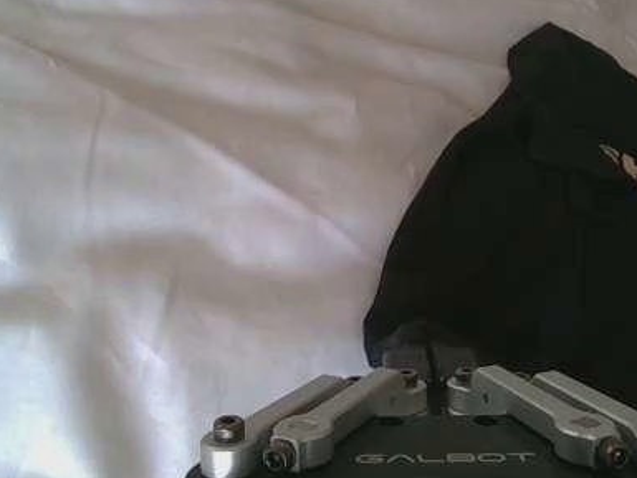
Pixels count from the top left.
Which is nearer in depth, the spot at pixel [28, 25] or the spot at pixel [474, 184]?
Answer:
spot at pixel [28, 25]
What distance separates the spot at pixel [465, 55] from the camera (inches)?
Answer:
22.4
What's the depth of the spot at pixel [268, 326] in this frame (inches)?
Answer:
11.5
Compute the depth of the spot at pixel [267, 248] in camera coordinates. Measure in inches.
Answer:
12.5
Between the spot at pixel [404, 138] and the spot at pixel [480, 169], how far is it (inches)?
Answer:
2.3
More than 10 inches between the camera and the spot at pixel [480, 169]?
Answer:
Yes.
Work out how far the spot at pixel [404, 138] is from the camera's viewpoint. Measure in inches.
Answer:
16.5
